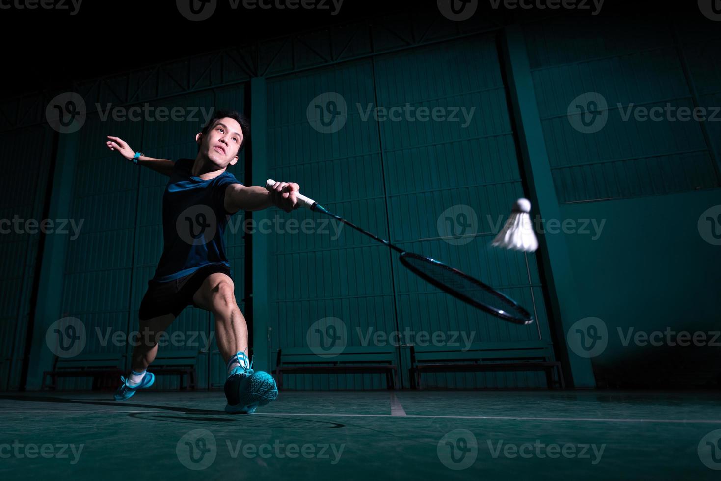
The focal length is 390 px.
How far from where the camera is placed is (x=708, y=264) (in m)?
7.44

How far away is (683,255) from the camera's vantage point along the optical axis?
757 centimetres

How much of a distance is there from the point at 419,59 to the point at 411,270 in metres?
8.57

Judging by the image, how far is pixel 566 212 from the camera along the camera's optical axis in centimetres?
824

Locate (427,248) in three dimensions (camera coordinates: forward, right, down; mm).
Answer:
(9039, 1540, 176)

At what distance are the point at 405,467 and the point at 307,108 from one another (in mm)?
10319

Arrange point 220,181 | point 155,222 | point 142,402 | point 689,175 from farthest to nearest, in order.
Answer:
point 155,222, point 689,175, point 142,402, point 220,181

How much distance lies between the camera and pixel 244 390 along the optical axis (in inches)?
101

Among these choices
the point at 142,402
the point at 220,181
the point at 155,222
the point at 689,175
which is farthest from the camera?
the point at 155,222

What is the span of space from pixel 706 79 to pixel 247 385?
10932 mm

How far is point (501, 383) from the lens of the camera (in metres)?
7.99

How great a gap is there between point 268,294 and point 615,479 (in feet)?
29.0

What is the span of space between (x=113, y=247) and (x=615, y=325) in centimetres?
1227

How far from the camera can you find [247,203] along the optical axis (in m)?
2.83

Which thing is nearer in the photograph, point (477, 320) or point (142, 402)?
point (142, 402)

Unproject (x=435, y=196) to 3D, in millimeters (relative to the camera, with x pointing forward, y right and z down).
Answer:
(9266, 1776, -1039)

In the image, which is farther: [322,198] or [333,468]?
[322,198]

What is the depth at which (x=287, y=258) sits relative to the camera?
9.66m

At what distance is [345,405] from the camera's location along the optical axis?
3963 millimetres

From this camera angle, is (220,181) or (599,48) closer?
(220,181)

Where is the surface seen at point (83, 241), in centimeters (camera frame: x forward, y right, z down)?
(1108, -783, 2)

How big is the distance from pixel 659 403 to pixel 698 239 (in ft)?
18.0

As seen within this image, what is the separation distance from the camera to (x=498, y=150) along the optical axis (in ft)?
30.1
